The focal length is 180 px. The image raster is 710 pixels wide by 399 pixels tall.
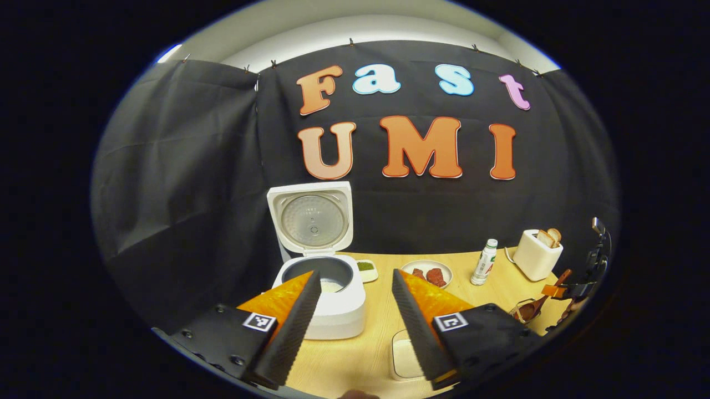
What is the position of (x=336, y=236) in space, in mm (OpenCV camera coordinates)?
(-55, 126, 552)

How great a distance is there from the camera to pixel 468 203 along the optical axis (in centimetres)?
66.9

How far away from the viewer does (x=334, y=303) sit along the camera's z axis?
12.33 inches

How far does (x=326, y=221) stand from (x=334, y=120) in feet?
1.947

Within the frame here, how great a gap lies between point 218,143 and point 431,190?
3.487 ft

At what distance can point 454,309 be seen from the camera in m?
0.071

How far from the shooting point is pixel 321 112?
0.810 meters

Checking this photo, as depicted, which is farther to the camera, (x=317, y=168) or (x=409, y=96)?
(x=317, y=168)

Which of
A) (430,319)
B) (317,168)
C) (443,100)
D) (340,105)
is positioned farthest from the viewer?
(317,168)

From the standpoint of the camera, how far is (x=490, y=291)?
375 mm

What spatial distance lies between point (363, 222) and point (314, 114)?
2.292 ft

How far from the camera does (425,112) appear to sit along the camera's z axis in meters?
0.638

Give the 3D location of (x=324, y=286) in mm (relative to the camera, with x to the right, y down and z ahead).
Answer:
(-100, 326, 532)

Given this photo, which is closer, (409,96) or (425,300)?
(425,300)

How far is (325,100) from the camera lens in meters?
0.781

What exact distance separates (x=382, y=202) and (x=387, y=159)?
0.737ft

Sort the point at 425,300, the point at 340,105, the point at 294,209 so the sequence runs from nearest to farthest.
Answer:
1. the point at 425,300
2. the point at 294,209
3. the point at 340,105

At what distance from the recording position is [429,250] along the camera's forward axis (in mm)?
791

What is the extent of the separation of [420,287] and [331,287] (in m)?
0.510

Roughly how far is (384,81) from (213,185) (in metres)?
0.992

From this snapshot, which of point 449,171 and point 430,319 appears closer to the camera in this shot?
point 430,319

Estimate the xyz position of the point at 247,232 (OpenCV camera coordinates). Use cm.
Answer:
(-60.1, 20.0, 86.3)

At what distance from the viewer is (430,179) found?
712 mm
